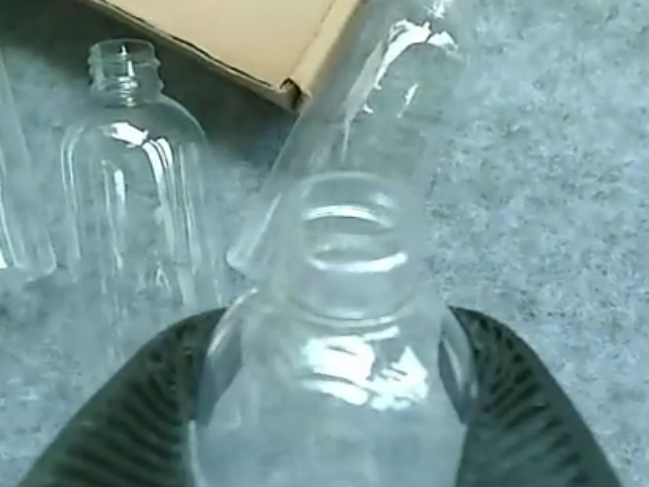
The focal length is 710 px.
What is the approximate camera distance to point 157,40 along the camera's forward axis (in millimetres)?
206

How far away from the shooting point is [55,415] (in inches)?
8.79

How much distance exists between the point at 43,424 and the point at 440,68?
0.542 feet

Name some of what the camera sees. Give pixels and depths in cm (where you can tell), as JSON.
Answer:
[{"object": "short bottle", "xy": [132, 170], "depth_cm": 22.3}, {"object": "clear bottle", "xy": [322, 421]}]

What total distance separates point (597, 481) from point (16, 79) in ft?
0.67

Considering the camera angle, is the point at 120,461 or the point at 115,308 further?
the point at 115,308

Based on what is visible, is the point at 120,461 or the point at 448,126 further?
the point at 448,126

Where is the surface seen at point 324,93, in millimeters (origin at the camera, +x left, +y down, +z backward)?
(0, -48, -225)

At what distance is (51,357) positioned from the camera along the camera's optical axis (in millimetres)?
223

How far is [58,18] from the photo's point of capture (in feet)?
0.73

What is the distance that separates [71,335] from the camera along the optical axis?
8.79 inches

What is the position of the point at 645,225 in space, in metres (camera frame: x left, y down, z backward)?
(-0.105, -0.006, -0.228)

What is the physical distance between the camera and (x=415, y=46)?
22.5 centimetres

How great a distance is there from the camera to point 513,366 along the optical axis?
4.21 inches

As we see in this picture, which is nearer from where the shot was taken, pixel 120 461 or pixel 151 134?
pixel 120 461

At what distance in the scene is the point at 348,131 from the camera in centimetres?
22.5

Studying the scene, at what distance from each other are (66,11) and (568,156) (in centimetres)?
16.6

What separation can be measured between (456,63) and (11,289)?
15.5 cm
